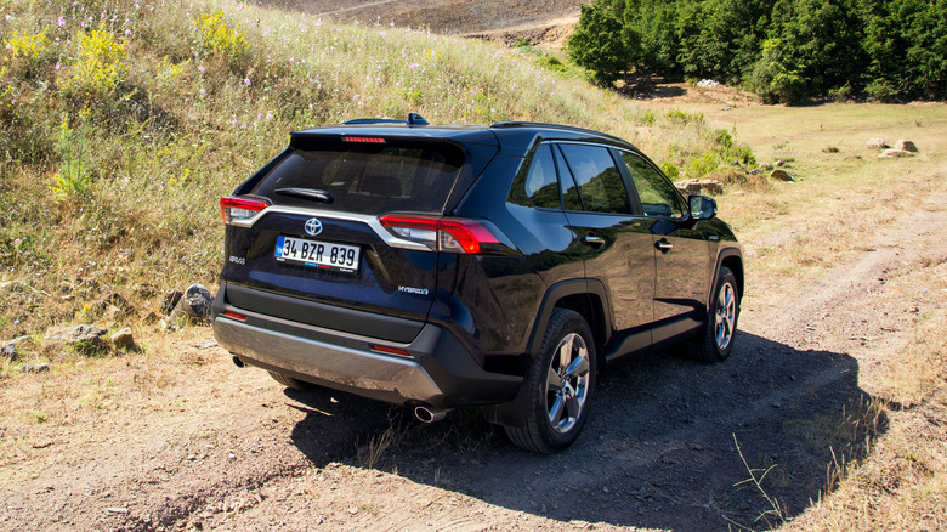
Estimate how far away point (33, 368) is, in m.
4.664
